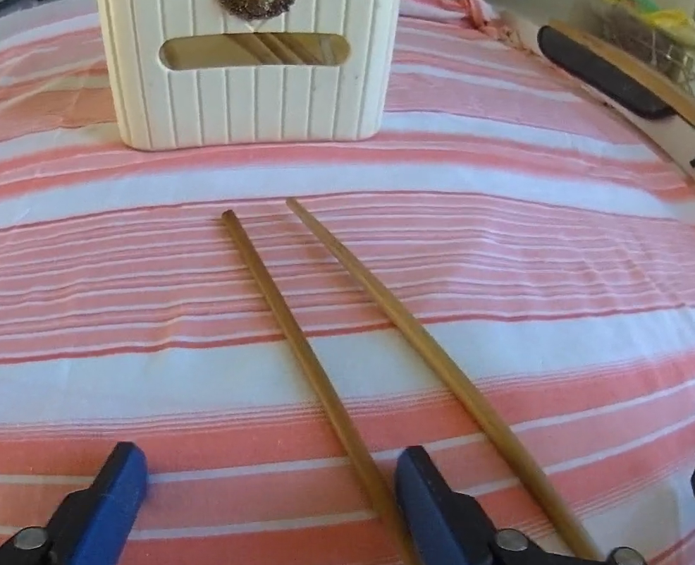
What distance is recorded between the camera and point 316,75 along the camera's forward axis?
0.213 metres

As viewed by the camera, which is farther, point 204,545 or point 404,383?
point 404,383

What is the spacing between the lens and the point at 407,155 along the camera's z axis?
9.67 inches

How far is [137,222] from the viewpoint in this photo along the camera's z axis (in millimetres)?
173

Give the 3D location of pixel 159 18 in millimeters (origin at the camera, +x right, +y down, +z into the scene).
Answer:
(-82, -131, 168)

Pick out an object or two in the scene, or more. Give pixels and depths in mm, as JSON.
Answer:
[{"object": "white utensil holder", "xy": [251, 43], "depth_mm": 192}]

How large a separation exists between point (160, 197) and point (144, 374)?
0.097 metres

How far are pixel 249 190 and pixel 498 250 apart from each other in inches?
4.72

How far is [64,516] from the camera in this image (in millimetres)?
65

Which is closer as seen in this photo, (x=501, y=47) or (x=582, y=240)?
(x=582, y=240)

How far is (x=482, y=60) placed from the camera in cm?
45.4

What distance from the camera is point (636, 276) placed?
8.30 inches

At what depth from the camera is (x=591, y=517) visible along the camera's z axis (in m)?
0.112

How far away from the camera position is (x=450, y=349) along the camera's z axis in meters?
0.150

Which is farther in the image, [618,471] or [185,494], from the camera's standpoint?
[618,471]

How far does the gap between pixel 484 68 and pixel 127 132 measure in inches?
14.88

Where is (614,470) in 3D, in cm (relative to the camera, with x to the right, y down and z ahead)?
(10.1, 6.2, 12.6)

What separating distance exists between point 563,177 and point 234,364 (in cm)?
25.1
